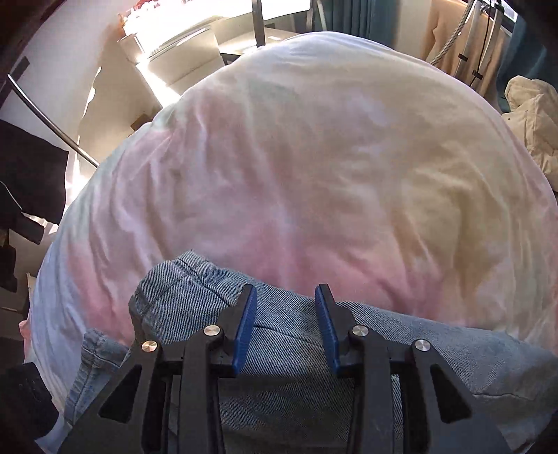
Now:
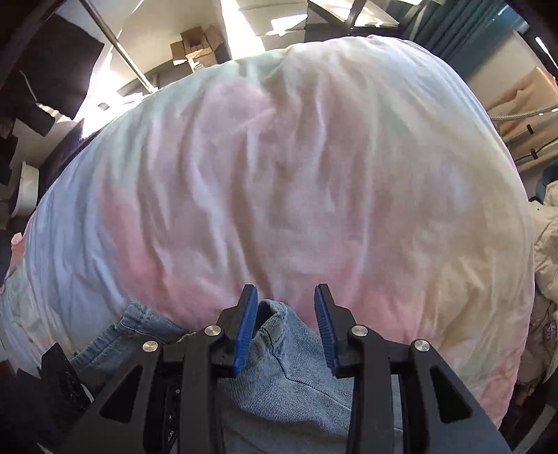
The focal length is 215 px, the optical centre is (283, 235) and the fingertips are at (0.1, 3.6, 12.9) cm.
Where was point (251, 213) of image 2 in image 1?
[161, 220]
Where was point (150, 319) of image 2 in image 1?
[105, 341]
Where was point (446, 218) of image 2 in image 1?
[370, 138]
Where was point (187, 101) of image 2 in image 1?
[116, 163]
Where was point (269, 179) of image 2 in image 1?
[169, 187]
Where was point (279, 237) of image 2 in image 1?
[186, 230]
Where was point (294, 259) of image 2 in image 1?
[205, 246]
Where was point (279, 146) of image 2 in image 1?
[173, 159]
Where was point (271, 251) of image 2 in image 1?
[181, 245]
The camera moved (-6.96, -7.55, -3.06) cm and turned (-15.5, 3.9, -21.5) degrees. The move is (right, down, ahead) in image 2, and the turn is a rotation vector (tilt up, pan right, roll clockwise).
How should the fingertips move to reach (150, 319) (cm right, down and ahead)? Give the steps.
Match in image 1: (105, 341)
Lens distortion: large, but it mostly cancels out here
Without the rotation = (105, 341) rotated by (15.5, -3.9, 21.5) degrees = (73, 208)
Parallax in y = 208 - 319 = -111 px
Pixels from centre = 208 - 235 = -27 px
Depth = (focal length * move down - pixels from centre * move ahead) / parallax = (215 * (-7.55) - (-27) * (-3.06)) / (-111) = (-1623.25 - 82.62) / (-111) = -1705.87 / (-111) = 15.4 cm
Right of the camera ≈ -11.9 cm
Down from the camera ≈ 7.5 cm
From the fingertips = (right, down, depth) - fingertips = (-11.9, 7.5, 15.4) - (0.1, 3.6, 12.9) = (-12.0, 3.9, 2.5) cm
Would the fingertips close on that exact spot? no
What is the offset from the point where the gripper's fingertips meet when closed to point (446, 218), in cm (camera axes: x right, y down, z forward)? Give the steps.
Match in image 1: (370, 138)
Lens distortion: large, but it mostly cancels out here
Without the rotation = (370, 138) rotated by (15.5, -3.9, 21.5) degrees = (409, 107)
Parallax in y = 107 - 218 = -111 px
Pixels from centre = 107 - 235 = -128 px
Depth = (focal length * move down - pixels from centre * move ahead) / parallax = (215 * (-7.55) - (-128) * (-3.06)) / (-111) = (-1623.25 - 391.68) / (-111) = -2014.93 / (-111) = 18.2 cm
Right of the camera ≈ 17.6 cm
Down from the camera ≈ -1.8 cm
From the fingertips = (right, down, depth) - fingertips = (17.6, -1.8, 18.2) - (0.1, 3.6, 12.9) = (17.5, -5.4, 5.3) cm
Would the fingertips close on that exact spot? no
